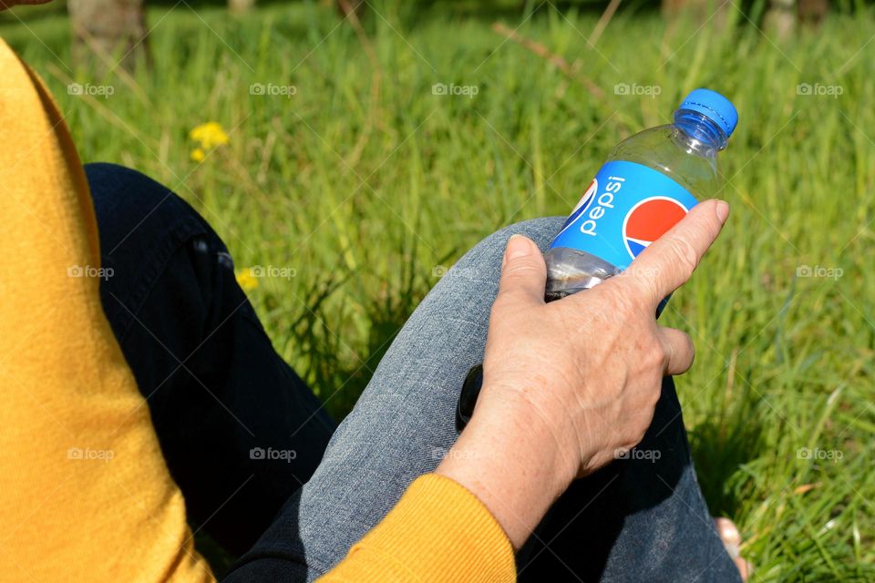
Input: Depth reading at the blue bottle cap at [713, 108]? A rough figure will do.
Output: about 71 cm
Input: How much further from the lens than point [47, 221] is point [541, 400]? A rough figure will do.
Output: about 9 cm
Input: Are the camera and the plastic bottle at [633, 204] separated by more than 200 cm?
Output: no
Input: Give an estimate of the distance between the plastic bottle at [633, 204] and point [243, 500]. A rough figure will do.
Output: about 30 cm
